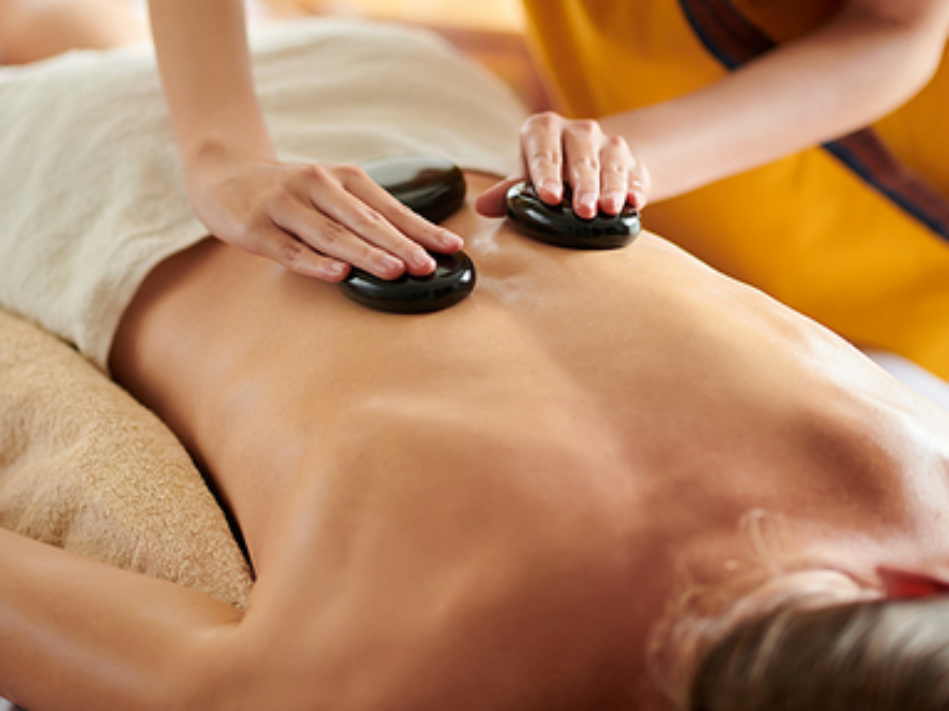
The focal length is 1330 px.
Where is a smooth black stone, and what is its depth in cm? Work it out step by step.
Location: (415, 288)
Edges: (348, 296), (474, 278)
Size in the image = √((474 − 348)² + (296 − 278)²) = 127 px
Physical size ≈ 7.6 cm
Depth = focal length × physical size ÷ size in the image = 1330 × 7.6 ÷ 127 = 79.6 cm
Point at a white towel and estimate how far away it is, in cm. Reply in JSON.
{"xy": [110, 154], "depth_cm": 102.8}
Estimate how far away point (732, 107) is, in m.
1.007
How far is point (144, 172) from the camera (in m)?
0.999
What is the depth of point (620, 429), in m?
0.715
